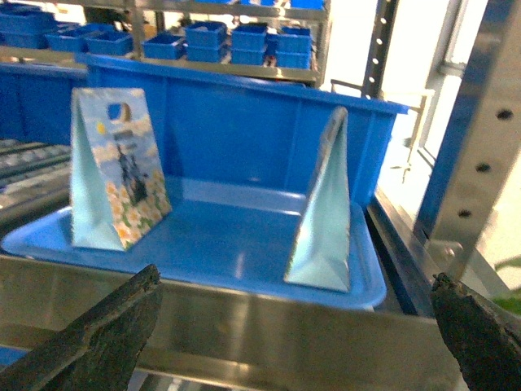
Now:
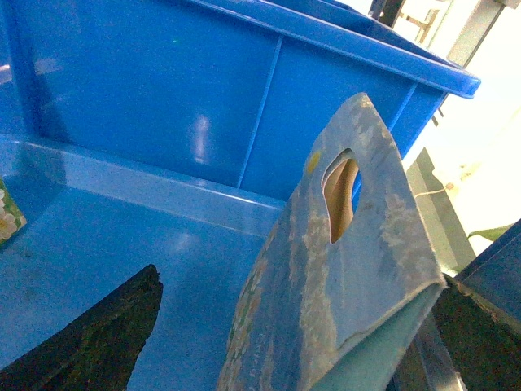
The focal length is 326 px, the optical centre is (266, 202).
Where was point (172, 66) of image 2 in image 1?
[245, 122]
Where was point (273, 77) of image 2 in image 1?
[299, 120]
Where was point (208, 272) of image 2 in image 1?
[274, 228]
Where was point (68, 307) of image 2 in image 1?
[204, 238]
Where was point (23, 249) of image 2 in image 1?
[173, 219]
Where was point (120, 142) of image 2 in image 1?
[214, 171]
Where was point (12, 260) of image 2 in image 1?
[169, 223]
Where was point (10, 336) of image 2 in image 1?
[181, 245]
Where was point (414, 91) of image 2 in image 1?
[375, 116]
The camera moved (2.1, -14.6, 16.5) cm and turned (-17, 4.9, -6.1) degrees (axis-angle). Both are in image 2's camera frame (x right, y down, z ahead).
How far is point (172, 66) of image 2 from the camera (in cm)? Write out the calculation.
In image 1: (245, 122)
Lens distortion: small
With the camera's turn undone = (245, 122) rotated by (17, -4.9, 6.1) degrees = (228, 3)
Shift in y = 3 - 66 = -63 px
Pixels from centre = 3 - 202 = -199 px
Depth = (focal length * move down - pixels from centre * move ahead) / shift = (326 * (-14.6) - (-199) * 16.5) / (-63) = (-4759.6 - (-3283.5)) / (-63) = -1476.1 / (-63) = 23.4 cm
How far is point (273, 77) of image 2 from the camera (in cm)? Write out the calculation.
In image 1: (299, 120)
Lens distortion: small
With the camera's turn undone = (299, 120) rotated by (17, -4.9, 6.1) degrees = (288, 10)
Shift in y = 10 - 77 = -67 px
Pixels from centre = 10 - 202 = -192 px
Depth = (focal length * move down - pixels from centre * move ahead) / shift = (326 * (-14.6) - (-192) * 16.5) / (-67) = (-4759.6 - (-3168)) / (-67) = -1591.6 / (-67) = 23.8 cm
